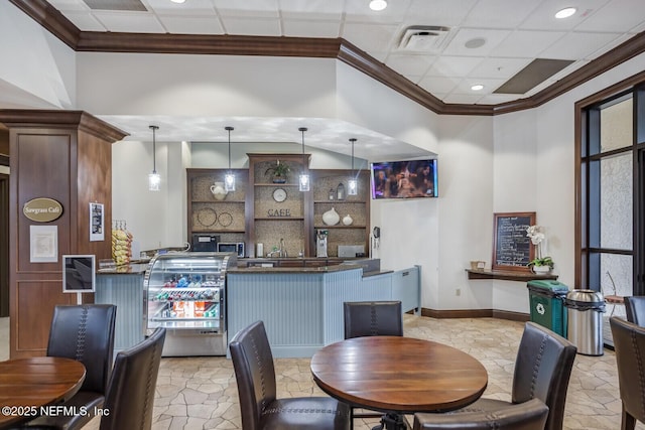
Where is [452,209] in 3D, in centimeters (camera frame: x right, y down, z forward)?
(208, -8, 568)

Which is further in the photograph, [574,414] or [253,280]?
[253,280]

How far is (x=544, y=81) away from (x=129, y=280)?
5.91m

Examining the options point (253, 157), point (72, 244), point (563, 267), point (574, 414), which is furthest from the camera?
point (253, 157)

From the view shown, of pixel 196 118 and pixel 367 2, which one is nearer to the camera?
pixel 367 2

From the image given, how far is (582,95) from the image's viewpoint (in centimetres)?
463

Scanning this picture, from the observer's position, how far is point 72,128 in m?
3.60

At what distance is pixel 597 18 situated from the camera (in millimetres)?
3371

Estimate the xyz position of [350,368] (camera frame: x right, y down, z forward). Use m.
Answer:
(0.15, 0.85, 1.98)

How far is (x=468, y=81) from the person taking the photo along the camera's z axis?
4.78 m

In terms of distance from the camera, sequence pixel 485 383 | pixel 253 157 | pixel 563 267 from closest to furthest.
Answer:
pixel 485 383 < pixel 563 267 < pixel 253 157

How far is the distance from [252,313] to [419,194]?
320cm

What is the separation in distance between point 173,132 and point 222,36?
132cm

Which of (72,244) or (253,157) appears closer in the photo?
(72,244)

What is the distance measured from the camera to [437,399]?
1.63m

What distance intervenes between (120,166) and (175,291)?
238 centimetres

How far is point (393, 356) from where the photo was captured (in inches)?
84.5

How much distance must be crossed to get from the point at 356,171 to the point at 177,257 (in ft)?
13.7

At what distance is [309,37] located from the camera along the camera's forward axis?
145 inches

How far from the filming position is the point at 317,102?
3.77m

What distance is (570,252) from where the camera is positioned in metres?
4.82

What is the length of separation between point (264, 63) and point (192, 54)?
2.45ft

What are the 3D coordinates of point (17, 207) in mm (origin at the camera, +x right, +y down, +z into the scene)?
(-3055, -71, 3551)
